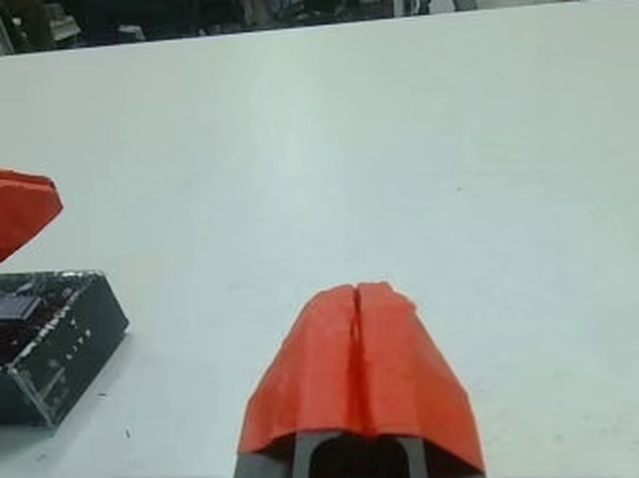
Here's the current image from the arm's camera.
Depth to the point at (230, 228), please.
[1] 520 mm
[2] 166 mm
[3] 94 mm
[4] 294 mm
4
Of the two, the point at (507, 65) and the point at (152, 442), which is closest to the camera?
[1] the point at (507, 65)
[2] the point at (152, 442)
2
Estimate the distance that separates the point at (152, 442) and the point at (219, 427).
20 mm
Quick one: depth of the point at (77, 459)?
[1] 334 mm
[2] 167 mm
2
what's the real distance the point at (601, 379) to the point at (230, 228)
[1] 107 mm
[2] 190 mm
2
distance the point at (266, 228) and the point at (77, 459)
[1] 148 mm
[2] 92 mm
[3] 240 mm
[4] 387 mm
1
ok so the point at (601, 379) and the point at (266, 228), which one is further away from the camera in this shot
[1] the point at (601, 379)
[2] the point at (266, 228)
2
